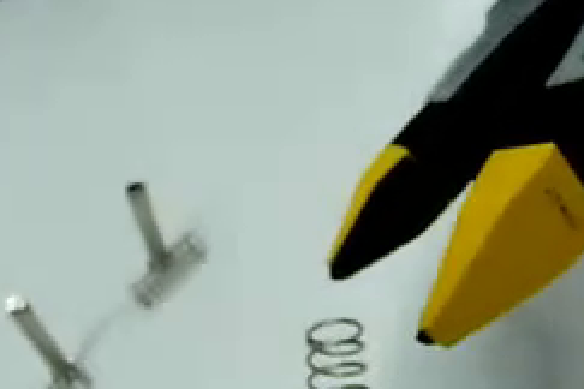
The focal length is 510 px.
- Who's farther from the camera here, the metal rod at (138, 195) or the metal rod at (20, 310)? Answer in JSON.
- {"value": "metal rod at (138, 195)"}
